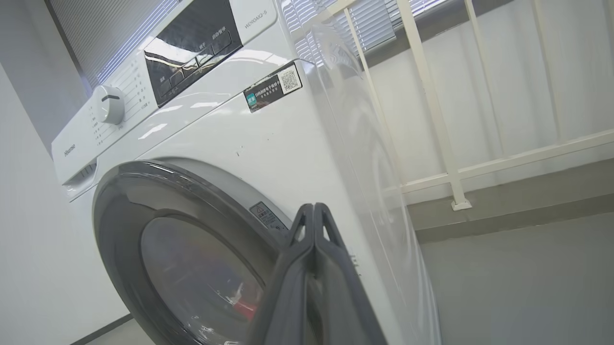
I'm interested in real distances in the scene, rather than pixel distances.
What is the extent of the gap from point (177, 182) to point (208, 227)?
0.066 m

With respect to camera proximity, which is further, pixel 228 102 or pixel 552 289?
pixel 552 289

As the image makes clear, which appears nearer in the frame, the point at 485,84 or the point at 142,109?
the point at 142,109

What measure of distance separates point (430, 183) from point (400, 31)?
57.1cm

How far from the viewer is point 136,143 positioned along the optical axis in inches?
12.49

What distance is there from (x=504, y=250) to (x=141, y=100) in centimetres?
102.7

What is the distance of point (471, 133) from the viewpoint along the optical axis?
0.862 metres

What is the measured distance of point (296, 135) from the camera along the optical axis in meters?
0.233

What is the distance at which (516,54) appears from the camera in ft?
2.459

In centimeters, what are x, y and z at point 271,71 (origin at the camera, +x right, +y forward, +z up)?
(-3.2, 22.5, 9.7)

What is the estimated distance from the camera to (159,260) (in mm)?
436

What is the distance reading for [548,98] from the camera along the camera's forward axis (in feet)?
2.482

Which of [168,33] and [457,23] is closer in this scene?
[168,33]

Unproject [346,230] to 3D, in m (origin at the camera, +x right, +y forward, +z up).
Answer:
(0.043, 0.245, -0.061)

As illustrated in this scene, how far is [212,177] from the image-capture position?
0.261 metres

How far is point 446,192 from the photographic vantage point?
3.139 feet

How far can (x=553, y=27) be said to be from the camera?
0.692 meters

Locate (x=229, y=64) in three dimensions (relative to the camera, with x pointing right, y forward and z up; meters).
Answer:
(-0.079, 0.242, 0.111)

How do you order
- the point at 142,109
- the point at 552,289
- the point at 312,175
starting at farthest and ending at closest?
the point at 552,289
the point at 142,109
the point at 312,175

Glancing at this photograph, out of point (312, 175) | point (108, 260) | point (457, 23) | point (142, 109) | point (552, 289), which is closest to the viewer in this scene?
point (312, 175)

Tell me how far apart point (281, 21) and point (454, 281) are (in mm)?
846

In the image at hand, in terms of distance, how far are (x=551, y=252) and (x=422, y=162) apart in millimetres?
469

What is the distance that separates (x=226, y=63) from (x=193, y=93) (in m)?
0.055
